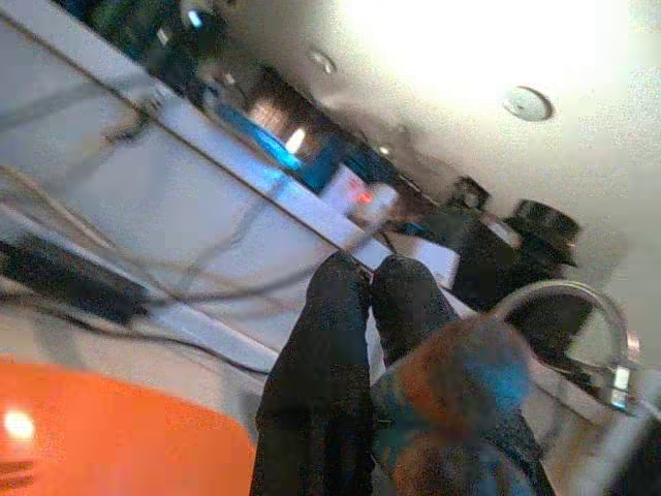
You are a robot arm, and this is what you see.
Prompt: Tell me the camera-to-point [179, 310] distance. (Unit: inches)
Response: around 20.0 inches

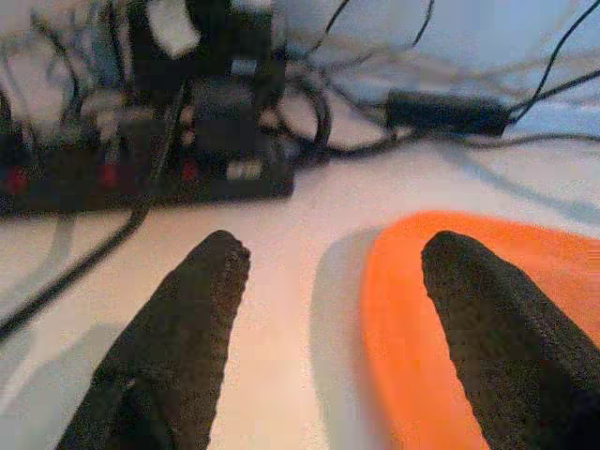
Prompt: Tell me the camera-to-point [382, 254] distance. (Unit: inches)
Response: around 8.4 inches

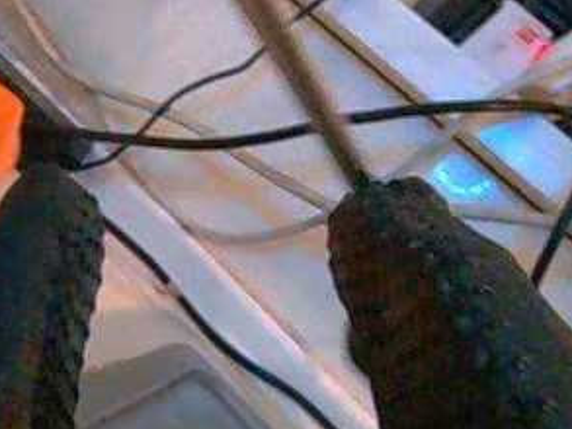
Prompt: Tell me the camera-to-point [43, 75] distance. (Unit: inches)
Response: around 21.2 inches

